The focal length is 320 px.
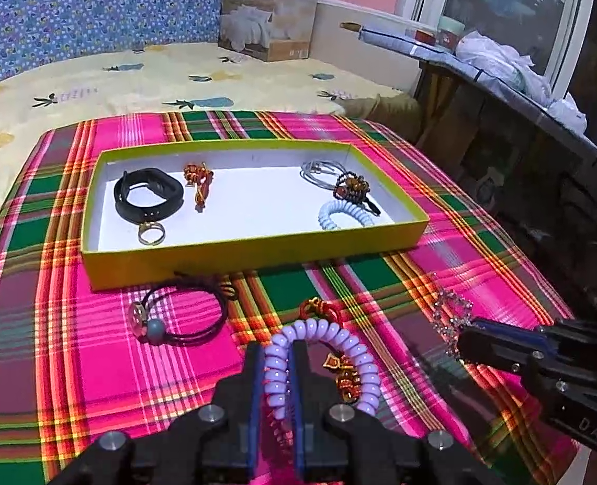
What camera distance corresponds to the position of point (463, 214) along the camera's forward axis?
38.4 cm

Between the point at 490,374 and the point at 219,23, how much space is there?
1.803 m

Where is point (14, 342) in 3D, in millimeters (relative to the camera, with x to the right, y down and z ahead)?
(-173, 58, 132)

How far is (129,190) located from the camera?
26.6 cm

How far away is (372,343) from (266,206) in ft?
0.501

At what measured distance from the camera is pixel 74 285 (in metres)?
0.178

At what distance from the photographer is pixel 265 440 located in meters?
0.139

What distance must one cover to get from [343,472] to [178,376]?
122mm

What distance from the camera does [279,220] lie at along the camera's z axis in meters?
0.278

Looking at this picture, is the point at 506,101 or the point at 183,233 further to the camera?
the point at 506,101

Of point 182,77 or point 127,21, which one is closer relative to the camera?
point 182,77

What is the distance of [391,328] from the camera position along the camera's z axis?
216 mm

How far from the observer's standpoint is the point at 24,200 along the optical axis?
0.223 meters

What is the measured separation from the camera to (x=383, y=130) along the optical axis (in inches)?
21.53

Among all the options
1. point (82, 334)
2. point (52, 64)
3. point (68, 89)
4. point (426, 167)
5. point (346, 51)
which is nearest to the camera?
point (82, 334)

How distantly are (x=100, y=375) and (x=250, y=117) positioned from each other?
413 millimetres

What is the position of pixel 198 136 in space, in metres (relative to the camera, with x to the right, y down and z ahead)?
(-0.126, -0.138, 0.382)

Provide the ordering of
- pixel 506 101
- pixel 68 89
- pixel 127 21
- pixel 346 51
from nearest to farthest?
pixel 506 101, pixel 68 89, pixel 127 21, pixel 346 51

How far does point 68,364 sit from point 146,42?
60.90 inches

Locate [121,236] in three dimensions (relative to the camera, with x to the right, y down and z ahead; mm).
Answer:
(-135, -6, 220)

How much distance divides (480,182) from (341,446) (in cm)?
149.3

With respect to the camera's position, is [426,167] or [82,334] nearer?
[82,334]

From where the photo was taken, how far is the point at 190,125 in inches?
15.86
